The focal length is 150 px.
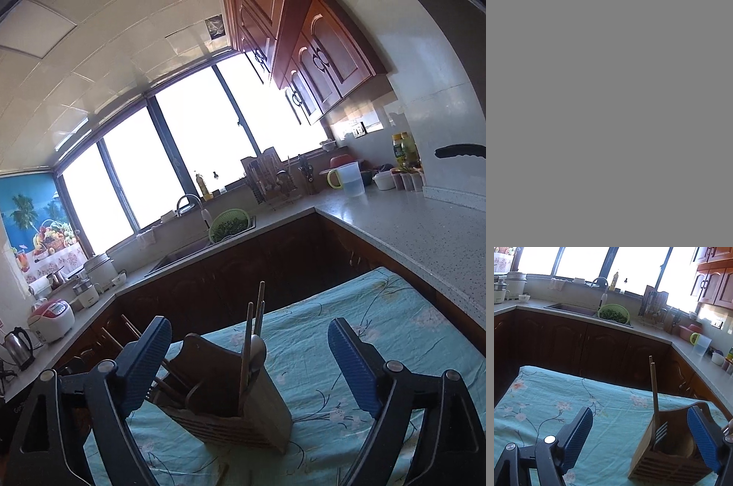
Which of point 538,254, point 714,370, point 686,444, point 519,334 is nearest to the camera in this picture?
point 686,444

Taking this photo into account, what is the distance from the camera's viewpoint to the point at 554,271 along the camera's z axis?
1.494 meters

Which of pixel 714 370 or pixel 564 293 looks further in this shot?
pixel 564 293

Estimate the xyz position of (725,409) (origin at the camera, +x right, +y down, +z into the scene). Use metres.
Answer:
(0.466, 0.186, 0.504)

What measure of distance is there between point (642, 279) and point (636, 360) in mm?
1026

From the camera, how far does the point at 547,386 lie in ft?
1.344

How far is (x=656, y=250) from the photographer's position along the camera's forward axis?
1394 millimetres

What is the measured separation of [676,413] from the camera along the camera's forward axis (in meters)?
0.210

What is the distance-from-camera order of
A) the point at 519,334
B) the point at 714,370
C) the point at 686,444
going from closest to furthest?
1. the point at 686,444
2. the point at 714,370
3. the point at 519,334

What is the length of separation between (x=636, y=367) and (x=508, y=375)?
127.9cm

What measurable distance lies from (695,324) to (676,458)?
6.117 ft

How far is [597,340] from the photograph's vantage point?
1.187 meters

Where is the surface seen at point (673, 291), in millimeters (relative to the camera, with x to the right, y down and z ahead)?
(700, -932, 1611)

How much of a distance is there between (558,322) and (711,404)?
113.8 centimetres

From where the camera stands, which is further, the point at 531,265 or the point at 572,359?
the point at 531,265

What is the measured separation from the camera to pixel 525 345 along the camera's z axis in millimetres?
1191

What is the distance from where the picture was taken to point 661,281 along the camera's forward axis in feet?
5.130

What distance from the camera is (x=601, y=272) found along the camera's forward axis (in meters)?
1.526

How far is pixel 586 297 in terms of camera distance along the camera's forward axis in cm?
149.8

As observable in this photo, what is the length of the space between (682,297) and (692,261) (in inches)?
19.64

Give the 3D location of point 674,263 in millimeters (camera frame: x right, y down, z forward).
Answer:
(687, -1282, 1453)

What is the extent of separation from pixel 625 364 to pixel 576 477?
110.5 centimetres
